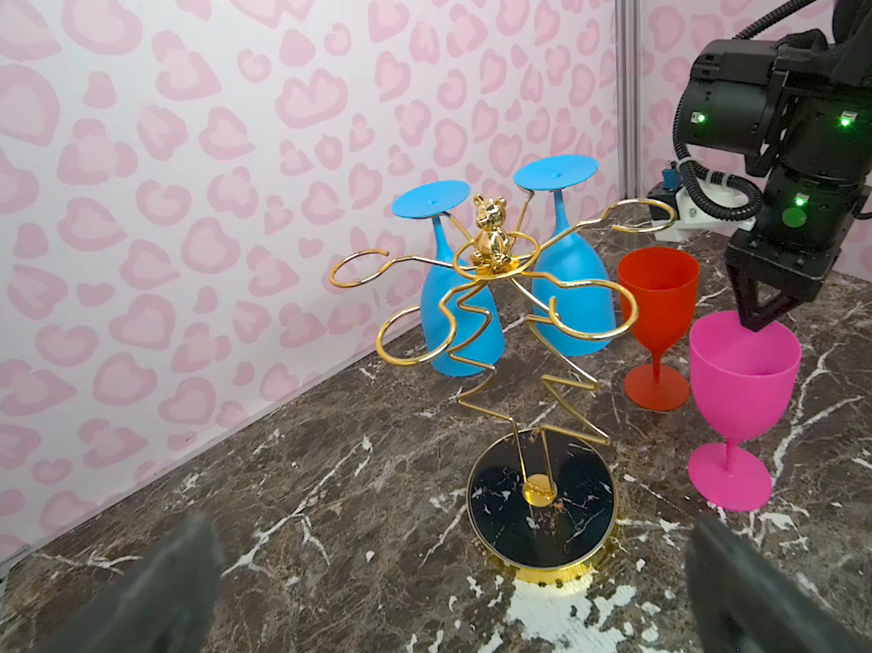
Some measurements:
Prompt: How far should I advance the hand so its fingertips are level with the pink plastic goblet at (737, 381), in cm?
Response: 25

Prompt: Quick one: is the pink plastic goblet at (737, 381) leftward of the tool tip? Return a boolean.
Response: False

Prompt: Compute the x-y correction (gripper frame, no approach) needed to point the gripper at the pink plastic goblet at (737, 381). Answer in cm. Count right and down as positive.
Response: 24, 17

